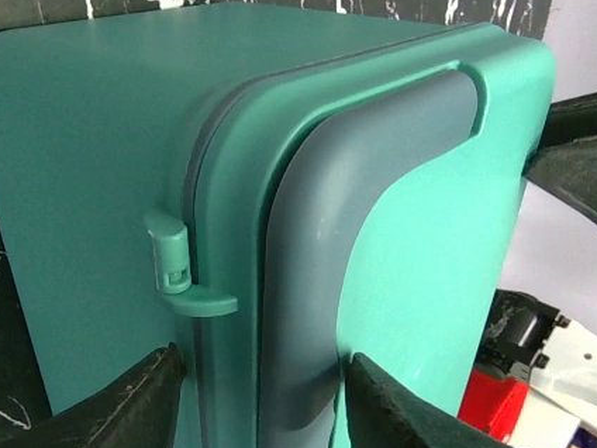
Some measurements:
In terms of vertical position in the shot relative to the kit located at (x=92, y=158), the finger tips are further down.
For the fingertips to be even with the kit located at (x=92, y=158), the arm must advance 43 millimetres.
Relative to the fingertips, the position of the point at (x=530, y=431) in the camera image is lower.
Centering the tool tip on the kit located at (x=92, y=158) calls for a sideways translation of 47 millimetres left.
